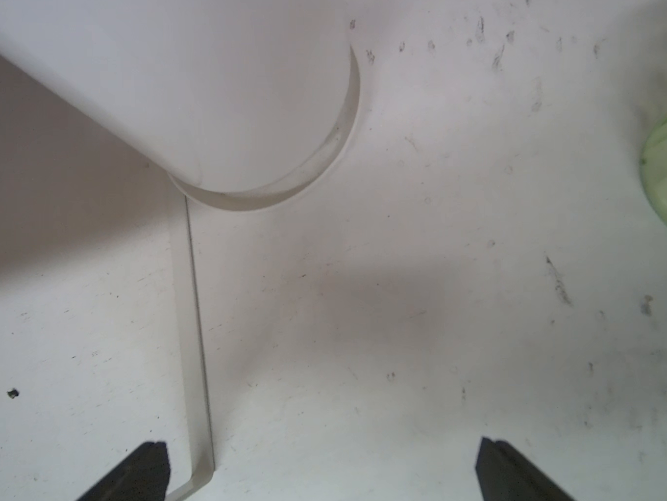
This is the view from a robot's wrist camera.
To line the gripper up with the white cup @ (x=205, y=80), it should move 3.4 centimetres left and 9.1 centimetres up.
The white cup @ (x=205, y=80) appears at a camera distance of 9.3 centimetres.
